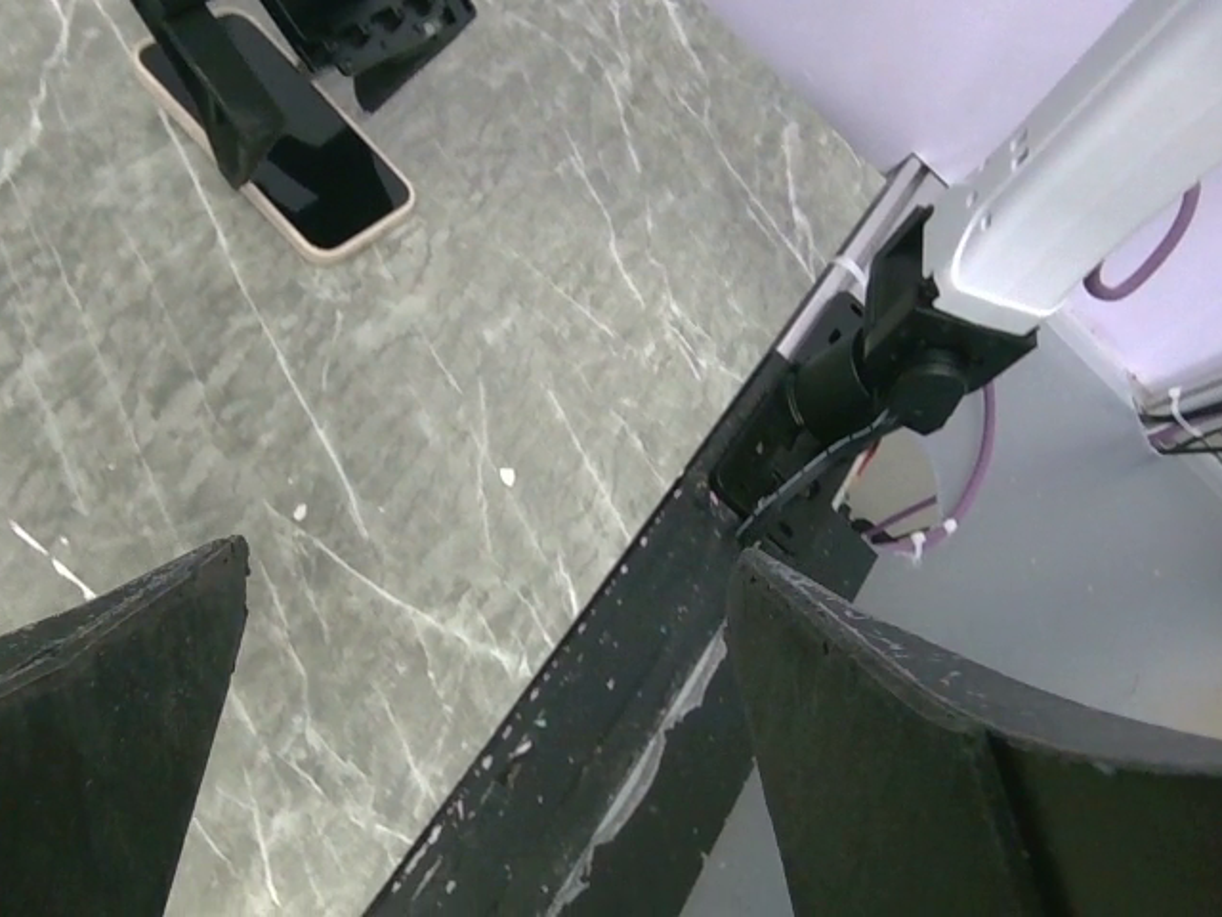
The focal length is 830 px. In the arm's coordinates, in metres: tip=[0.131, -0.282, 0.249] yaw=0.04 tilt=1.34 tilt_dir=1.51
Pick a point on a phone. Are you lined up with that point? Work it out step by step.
Phone: at (327, 190)
Going straight down, the gripper lands at: (286, 719)
Error right in the picture ≈ -0.015 m (measured parallel to the ground, though from here the point appears right of the landing spot)
Error up in the picture ≈ 0.264 m
Picture right, in the arm's axes = (cos(yaw), sin(yaw)) = (cos(0.04), sin(0.04)) = (0.999, 0.040)
Picture up, in the arm's axes = (-sin(yaw), cos(yaw)) = (-0.040, 0.999)
Move = error right × picture right + error up × picture up = -0.015 × (0.999, 0.040) + 0.264 × (-0.040, 0.999) = (-0.026, 0.263) m
Goal = tip + move = (0.131, -0.282) + (-0.026, 0.263) = (0.105, -0.019) m
Distance to move = √((-0.026)² + 0.263²) = 0.264 m
Lined up (within 0.02 m)? 0.264 ≥ 0.02, so no
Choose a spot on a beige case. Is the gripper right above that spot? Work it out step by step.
Beige case: at (321, 256)
Going straight down, the gripper lands at: (286, 719)
Error right in the picture ≈ -0.013 m (measured parallel to the ground, though from here the point appears right of the landing spot)
Error up in the picture ≈ 0.227 m
Picture right, in the arm's axes = (cos(yaw), sin(yaw)) = (cos(0.04), sin(0.04)) = (0.999, 0.040)
Picture up, in the arm's axes = (-sin(yaw), cos(yaw)) = (-0.040, 0.999)
Move = error right × picture right + error up × picture up = -0.013 × (0.999, 0.040) + 0.227 × (-0.040, 0.999) = (-0.022, 0.226) m
Goal = tip + move = (0.131, -0.282) + (-0.022, 0.226) = (0.109, -0.056) m
Distance to move = √((-0.022)² + 0.226²) = 0.227 m
Lined up (within 0.02 m)? 0.227 ≥ 0.02, so no
